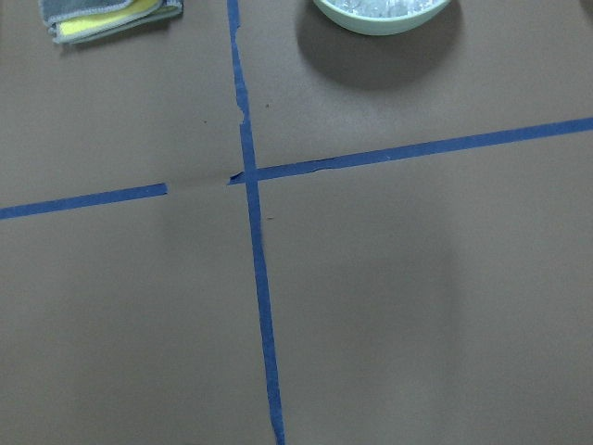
(1) Taking 60 cm as the threshold, is pixel (x=205, y=309) beyond it from the camera?
Solution: No.
(2) Report the depth value at pixel (x=73, y=378).
Solution: Looks like 35.0 cm.
(3) Along the viewing direction, how far away is pixel (x=384, y=346)?
Solution: Roughly 32.7 cm.
